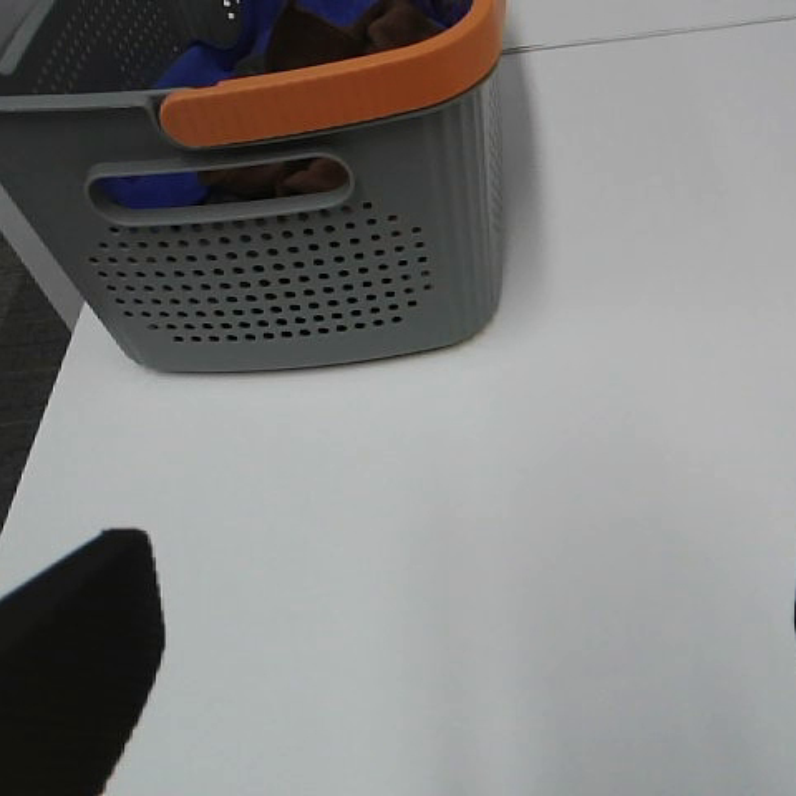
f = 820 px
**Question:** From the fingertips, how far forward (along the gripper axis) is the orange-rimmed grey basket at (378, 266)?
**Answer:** Roughly 31.1 centimetres.

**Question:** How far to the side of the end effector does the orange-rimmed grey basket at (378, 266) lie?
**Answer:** Left by 4.4 centimetres.

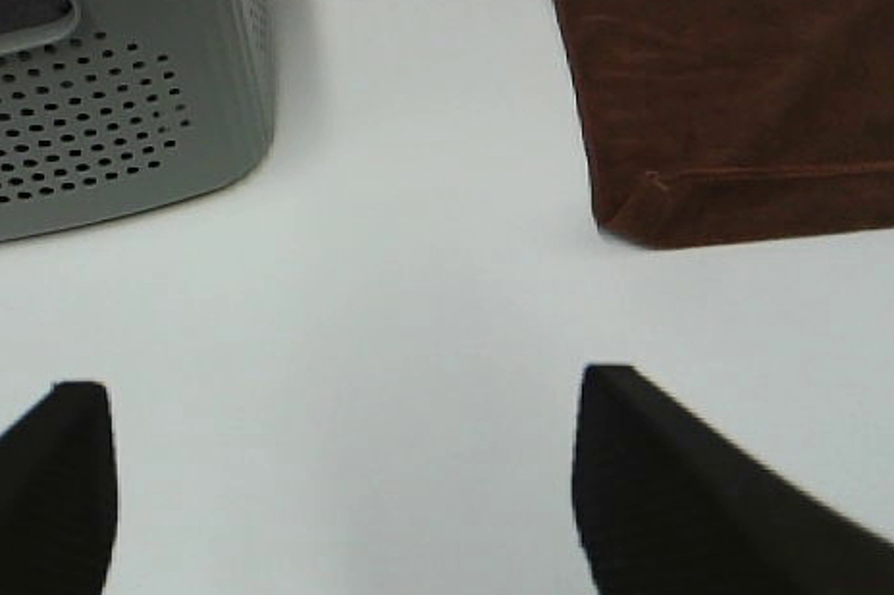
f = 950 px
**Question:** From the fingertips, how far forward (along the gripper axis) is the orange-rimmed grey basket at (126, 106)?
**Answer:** Roughly 30.8 centimetres.

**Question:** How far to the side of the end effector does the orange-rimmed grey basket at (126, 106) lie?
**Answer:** Left by 8.8 centimetres.

